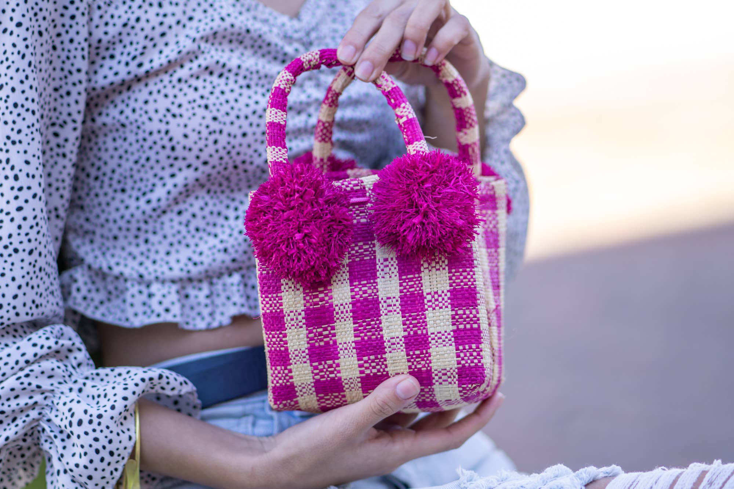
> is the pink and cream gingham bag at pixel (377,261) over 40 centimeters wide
no
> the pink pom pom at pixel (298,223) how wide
Roughly 8.2 centimeters.
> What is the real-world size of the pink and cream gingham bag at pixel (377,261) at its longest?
Around 26.2 centimeters, longest side.
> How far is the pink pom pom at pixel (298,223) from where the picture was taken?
Estimated at 64.9 centimeters.
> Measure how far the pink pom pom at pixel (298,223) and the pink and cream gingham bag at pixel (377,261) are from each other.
About 6.7 centimeters apart.
